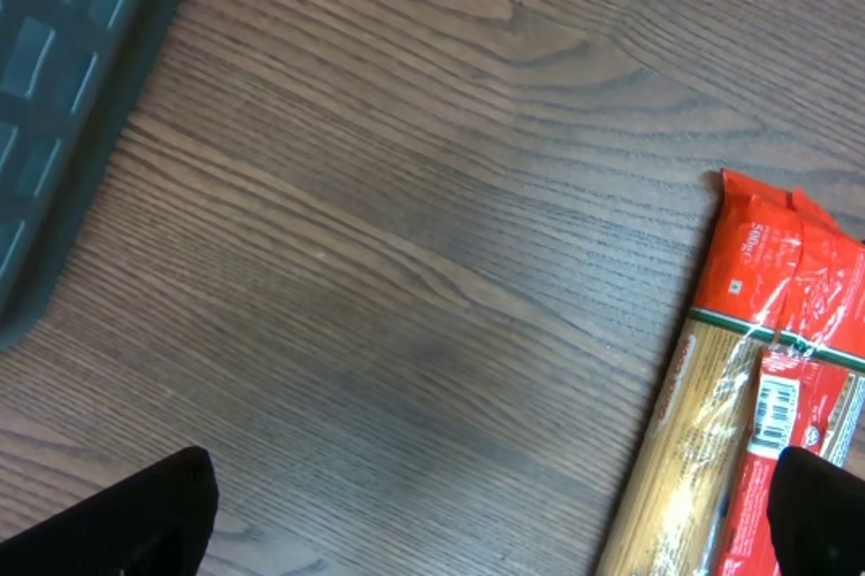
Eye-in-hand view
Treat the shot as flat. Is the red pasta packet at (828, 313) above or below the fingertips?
Above.
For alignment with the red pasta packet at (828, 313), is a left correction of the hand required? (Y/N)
N.
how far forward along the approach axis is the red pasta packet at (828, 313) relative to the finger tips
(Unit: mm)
118 millimeters.
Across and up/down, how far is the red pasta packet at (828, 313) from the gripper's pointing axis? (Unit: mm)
Right 142 millimeters and down 30 millimeters.
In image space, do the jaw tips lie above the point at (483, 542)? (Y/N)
Y.
